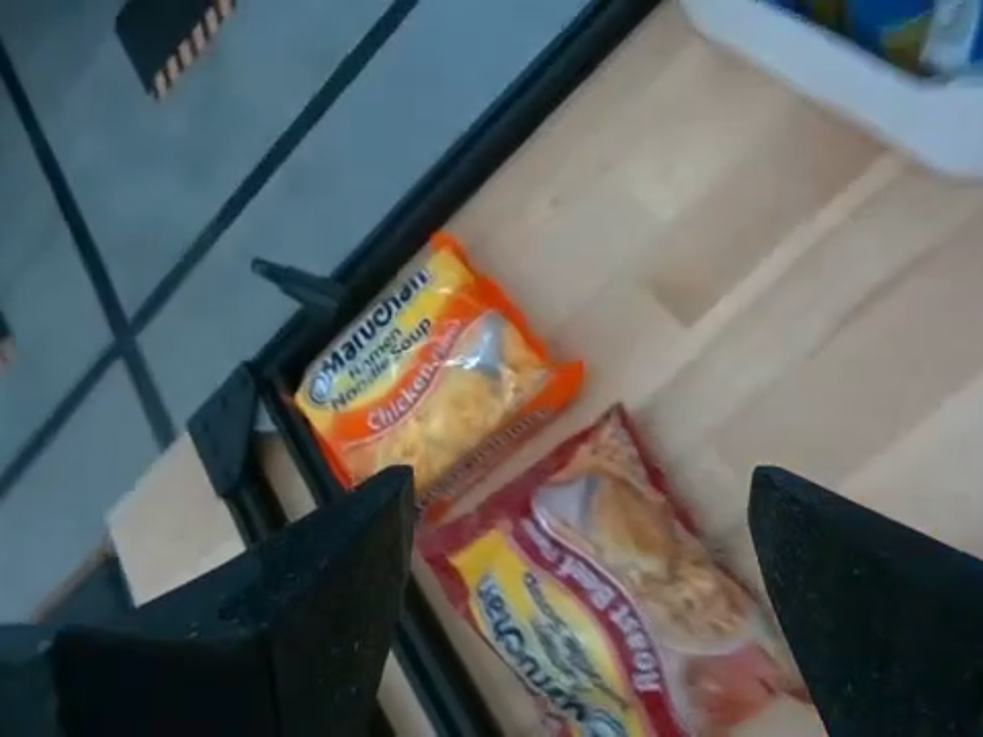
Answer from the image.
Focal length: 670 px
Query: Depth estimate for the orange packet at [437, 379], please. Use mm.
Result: 316 mm.
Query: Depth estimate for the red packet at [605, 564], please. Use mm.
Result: 259 mm.
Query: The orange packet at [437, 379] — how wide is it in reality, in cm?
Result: 12.2 cm.
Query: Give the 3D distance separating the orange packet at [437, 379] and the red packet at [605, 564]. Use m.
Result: 0.117 m.
